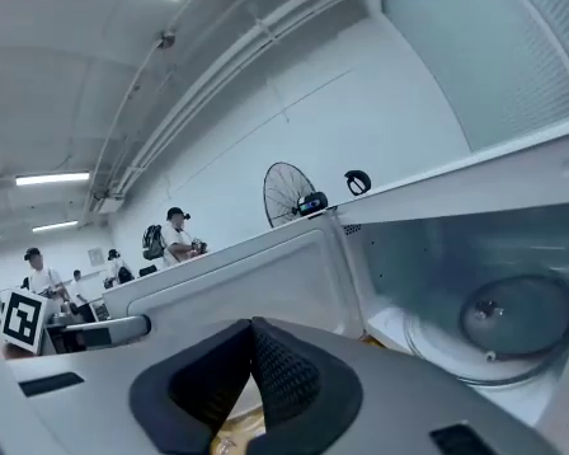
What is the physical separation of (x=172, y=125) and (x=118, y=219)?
11.571ft

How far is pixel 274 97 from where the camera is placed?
1.91 meters

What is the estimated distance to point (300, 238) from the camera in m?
0.28

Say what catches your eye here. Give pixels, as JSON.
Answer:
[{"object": "turntable", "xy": [513, 314]}]

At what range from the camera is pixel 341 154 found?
5.639 ft

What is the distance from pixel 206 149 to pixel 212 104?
0.65 m

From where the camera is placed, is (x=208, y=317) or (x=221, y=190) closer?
(x=208, y=317)

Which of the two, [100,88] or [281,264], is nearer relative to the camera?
[281,264]

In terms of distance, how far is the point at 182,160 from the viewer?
2712 mm

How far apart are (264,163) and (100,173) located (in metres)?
3.38

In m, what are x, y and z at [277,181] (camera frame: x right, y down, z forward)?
(-0.049, -0.358, 1.458)

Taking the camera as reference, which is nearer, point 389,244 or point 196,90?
point 389,244

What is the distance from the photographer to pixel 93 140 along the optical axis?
1968mm

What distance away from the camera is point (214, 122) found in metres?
2.33

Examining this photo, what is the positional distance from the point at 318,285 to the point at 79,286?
5604 millimetres

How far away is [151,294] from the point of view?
0.20 meters

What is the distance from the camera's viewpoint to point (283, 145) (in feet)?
6.47

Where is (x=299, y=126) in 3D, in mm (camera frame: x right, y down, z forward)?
(173, -1039, 1855)
